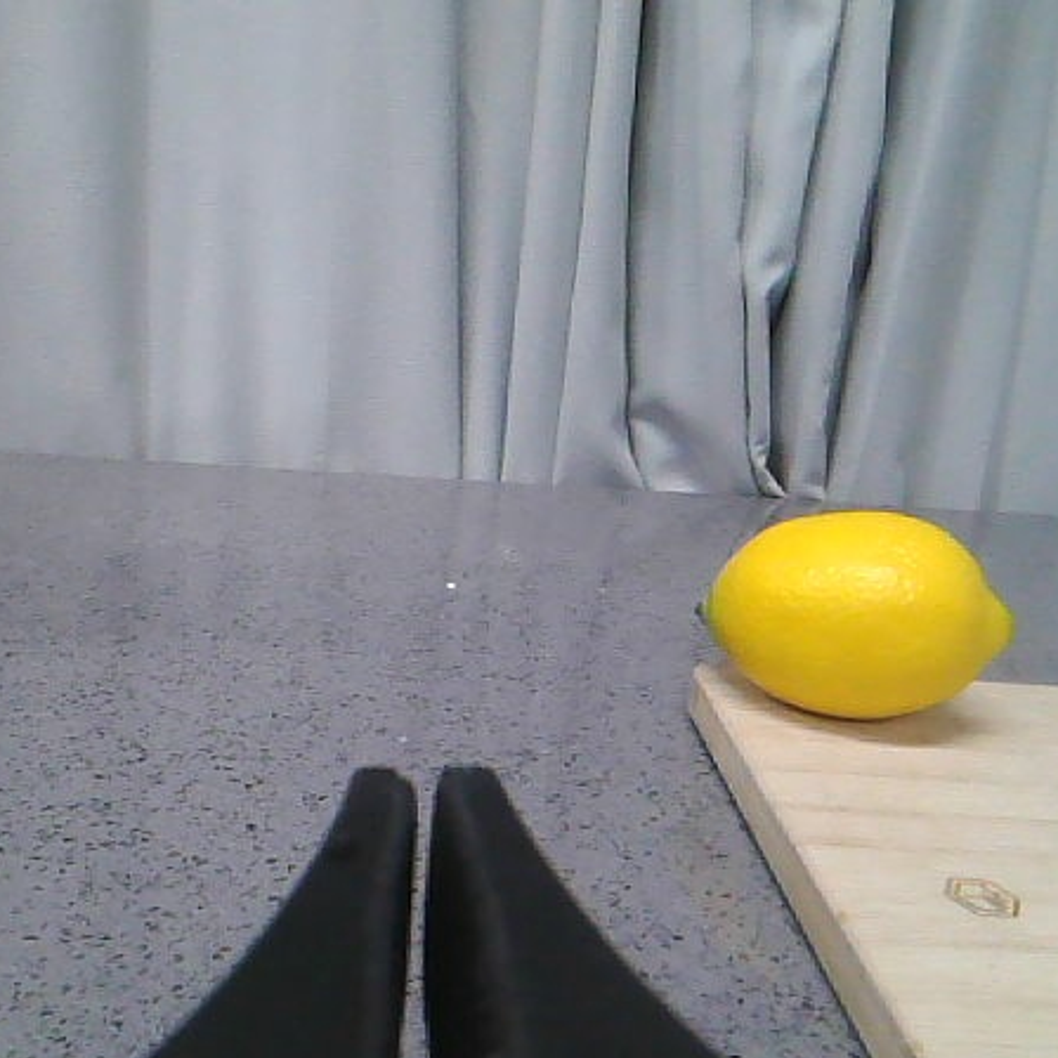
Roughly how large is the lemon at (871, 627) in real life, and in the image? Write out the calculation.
Actual size ≈ 7.2 cm
Edges: (771, 527), (943, 699)
Size in the image = √((943 - 771)² + (699 - 527)²) = 243 px
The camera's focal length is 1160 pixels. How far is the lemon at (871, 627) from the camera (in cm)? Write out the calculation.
Depth = focal length · actual size / size in the image = 1160 · 7.2 / 243 = 34.4 cm
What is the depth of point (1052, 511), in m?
0.767
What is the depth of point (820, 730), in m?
0.366
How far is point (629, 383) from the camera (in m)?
0.718
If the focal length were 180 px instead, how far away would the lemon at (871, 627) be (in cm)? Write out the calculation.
Depth = focal length · actual size / size in the image = 180 · 7.2 / 243 = 5.3 cm
